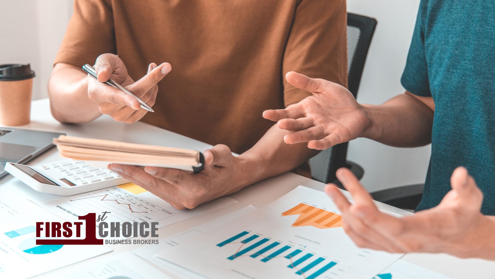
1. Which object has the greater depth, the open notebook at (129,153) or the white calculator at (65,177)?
The white calculator, it's more distant.
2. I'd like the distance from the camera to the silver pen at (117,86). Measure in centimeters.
I'd estimate 81.2 centimeters.
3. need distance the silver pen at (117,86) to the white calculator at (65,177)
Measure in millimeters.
About 163 millimeters, straight-line.
